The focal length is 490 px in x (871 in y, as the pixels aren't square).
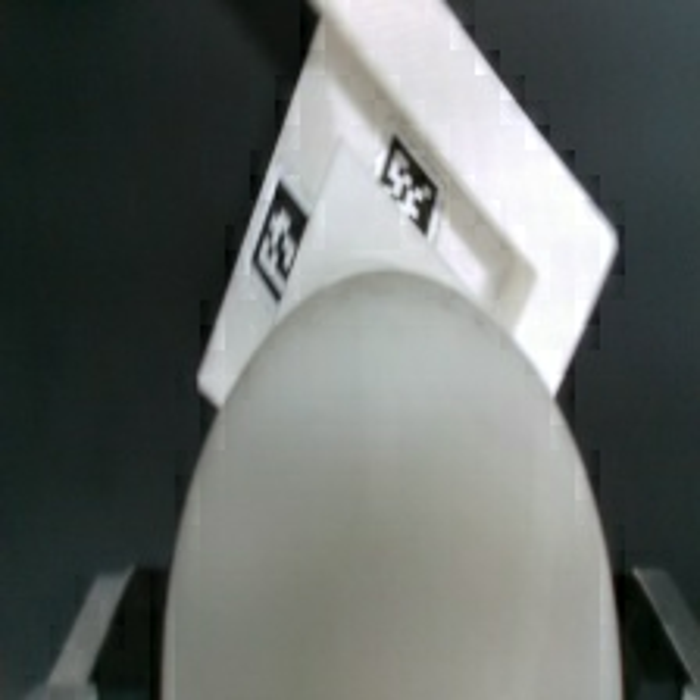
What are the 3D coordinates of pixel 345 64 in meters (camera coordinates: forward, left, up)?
(0.177, 0.003, 0.057)

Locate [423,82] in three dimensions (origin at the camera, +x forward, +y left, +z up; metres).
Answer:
(0.165, -0.023, 0.049)

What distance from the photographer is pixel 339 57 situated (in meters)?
0.177

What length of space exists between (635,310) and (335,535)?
0.192m

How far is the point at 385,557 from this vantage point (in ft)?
0.219

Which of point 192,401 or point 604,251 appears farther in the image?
point 192,401

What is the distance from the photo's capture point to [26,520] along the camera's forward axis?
203 millimetres

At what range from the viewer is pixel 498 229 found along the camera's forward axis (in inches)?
7.01

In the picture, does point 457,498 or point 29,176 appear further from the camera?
point 29,176

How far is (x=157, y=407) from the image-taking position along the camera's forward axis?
0.201 meters

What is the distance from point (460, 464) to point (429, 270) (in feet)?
0.236

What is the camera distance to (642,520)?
0.226 m

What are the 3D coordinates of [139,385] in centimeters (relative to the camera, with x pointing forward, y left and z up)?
(20.0, 8.7, -0.9)

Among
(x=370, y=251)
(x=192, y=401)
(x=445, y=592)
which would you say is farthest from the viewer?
(x=192, y=401)

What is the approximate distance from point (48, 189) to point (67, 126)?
0.015 metres

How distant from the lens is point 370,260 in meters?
0.134

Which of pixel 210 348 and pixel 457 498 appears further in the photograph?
pixel 210 348

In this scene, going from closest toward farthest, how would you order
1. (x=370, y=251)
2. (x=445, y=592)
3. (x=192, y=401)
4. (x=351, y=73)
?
(x=445, y=592), (x=370, y=251), (x=351, y=73), (x=192, y=401)

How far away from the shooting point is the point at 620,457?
22.1cm

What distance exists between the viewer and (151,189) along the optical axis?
0.190 metres

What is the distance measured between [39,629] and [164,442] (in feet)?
0.236

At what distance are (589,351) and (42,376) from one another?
0.225m

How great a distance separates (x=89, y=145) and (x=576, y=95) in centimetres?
18.9
